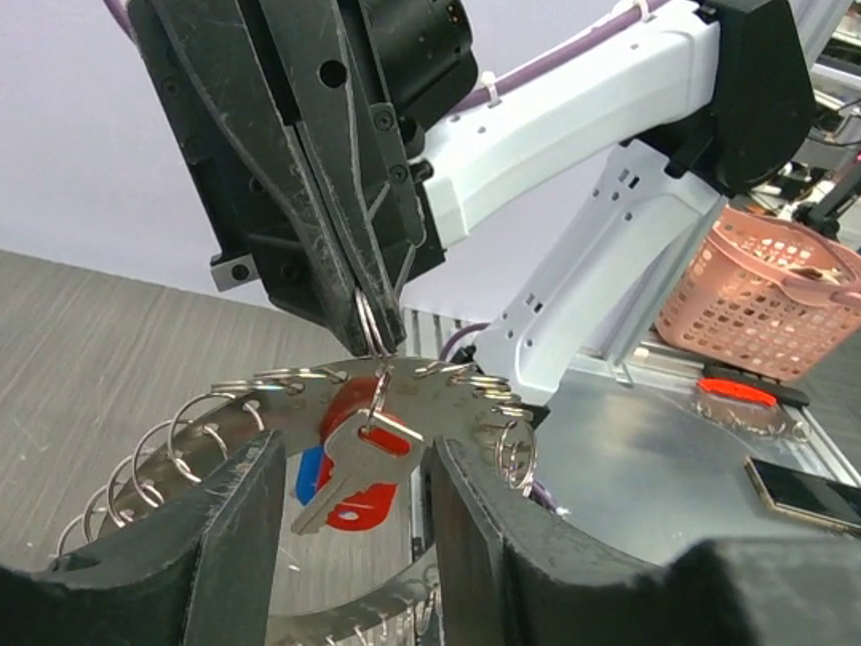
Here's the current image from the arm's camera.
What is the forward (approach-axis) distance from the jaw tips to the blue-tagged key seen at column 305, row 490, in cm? 0.7 cm.
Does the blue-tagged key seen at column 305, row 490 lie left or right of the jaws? Left.
